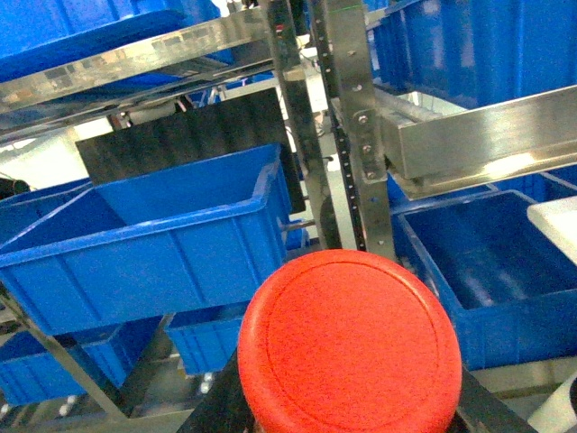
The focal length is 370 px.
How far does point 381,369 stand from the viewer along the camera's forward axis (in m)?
0.06

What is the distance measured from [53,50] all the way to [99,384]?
1.819 ft

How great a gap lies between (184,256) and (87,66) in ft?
0.97

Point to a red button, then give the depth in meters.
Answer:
(350,343), 0.065 meters

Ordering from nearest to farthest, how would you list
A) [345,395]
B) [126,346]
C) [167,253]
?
[345,395], [167,253], [126,346]

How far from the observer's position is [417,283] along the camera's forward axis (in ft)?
0.23

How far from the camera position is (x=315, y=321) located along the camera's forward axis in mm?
66

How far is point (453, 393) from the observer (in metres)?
0.06

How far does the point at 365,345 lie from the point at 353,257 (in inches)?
0.66

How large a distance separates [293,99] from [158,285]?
0.37m

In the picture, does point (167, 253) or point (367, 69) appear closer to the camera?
point (367, 69)

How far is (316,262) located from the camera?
0.235 ft

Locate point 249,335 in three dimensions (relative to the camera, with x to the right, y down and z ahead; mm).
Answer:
(-8, 20, 65)

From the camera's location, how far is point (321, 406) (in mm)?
59

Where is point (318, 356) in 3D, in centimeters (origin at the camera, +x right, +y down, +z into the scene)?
(0.4, 2.3, 6.3)

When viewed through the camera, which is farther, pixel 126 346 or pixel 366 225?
pixel 126 346

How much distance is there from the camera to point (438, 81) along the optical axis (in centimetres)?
62.1

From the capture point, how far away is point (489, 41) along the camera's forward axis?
1.343 feet
